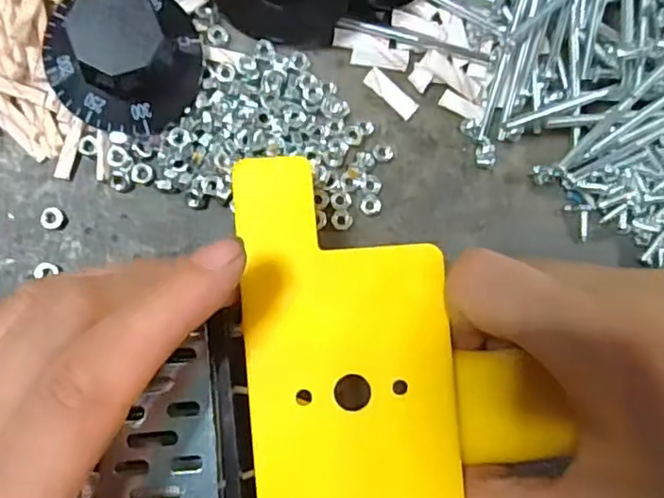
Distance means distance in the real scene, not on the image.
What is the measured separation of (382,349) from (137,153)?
0.105 m

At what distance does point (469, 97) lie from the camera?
23.2 cm

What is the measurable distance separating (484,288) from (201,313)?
0.242 ft

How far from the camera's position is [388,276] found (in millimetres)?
177

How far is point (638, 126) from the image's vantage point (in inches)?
9.07

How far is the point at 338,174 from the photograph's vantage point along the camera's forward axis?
0.220 m

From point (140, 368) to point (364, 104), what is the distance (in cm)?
13.5

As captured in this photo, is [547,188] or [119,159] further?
[547,188]

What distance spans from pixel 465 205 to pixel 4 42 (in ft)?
0.536

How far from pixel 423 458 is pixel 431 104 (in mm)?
127

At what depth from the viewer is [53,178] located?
0.679 ft

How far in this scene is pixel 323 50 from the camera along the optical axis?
8.96 inches

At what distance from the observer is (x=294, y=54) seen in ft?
0.733

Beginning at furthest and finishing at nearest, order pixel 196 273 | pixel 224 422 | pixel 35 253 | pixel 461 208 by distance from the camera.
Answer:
pixel 461 208
pixel 35 253
pixel 224 422
pixel 196 273

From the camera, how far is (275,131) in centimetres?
21.6

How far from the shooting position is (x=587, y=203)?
0.768ft

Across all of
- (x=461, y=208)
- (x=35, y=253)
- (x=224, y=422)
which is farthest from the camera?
(x=461, y=208)

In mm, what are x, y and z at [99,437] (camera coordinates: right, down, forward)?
(-48, 39, 125)

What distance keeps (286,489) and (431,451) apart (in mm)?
42

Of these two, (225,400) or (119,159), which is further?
(119,159)

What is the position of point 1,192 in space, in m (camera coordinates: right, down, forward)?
(-0.108, -0.018, 0.205)

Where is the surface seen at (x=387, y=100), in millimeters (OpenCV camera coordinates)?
(20, -53, 228)

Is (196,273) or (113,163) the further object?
(113,163)
